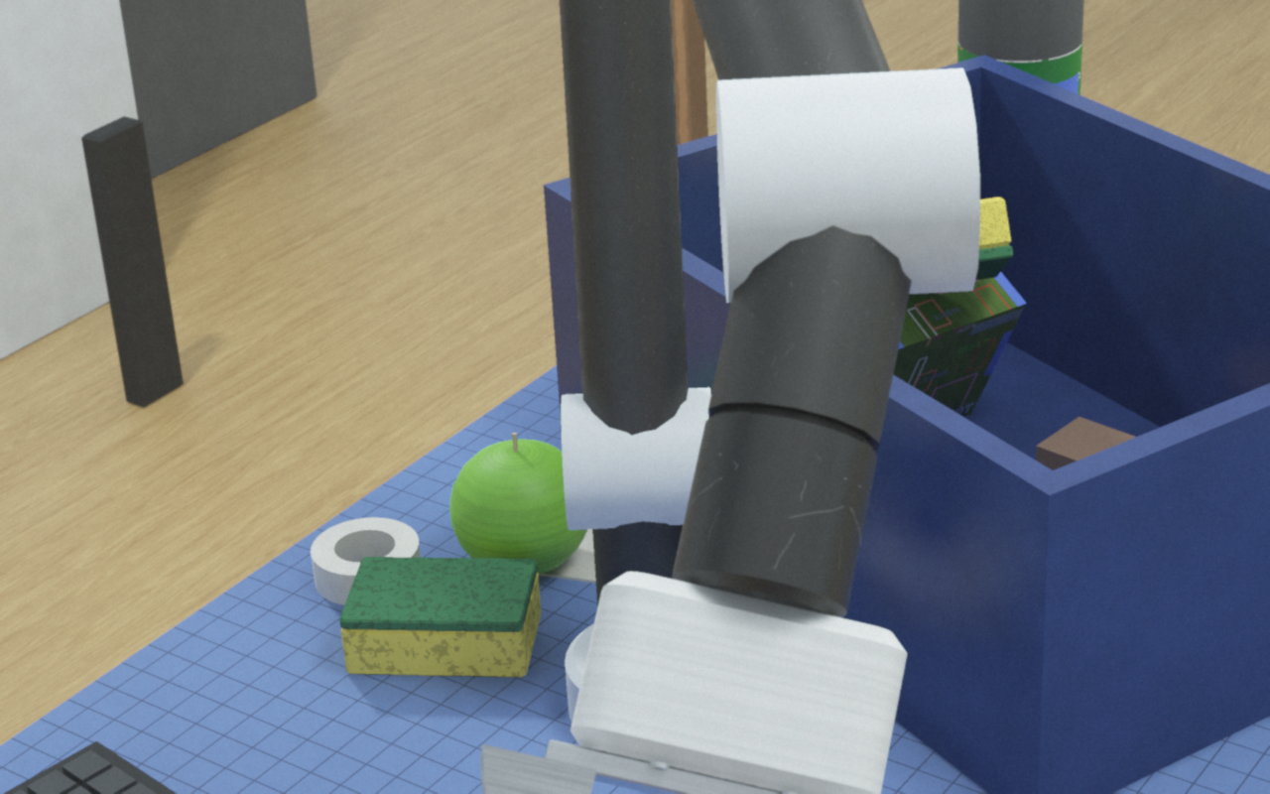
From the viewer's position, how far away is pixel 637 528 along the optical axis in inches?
41.89

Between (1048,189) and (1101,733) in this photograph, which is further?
(1048,189)

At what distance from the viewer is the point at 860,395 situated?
62.1 centimetres

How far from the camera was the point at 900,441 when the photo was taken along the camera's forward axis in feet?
3.43

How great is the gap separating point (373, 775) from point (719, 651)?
532mm

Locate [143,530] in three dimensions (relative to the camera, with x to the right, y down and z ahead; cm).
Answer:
(-55.6, 15.1, 271.4)

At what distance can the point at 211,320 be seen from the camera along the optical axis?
10.435 feet

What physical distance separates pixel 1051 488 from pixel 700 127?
7.280 ft

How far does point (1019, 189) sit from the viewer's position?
4.557ft

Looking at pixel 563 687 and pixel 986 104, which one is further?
pixel 986 104

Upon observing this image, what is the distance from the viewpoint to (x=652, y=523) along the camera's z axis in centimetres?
106.3

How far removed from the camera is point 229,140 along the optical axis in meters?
3.73

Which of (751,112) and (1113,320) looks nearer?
(751,112)

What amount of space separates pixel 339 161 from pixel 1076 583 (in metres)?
2.75

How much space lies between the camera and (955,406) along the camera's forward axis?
1349 millimetres

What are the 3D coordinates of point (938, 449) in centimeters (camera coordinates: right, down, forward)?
(12.9, 2.2, 102.3)

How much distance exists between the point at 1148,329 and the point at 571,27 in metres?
0.47
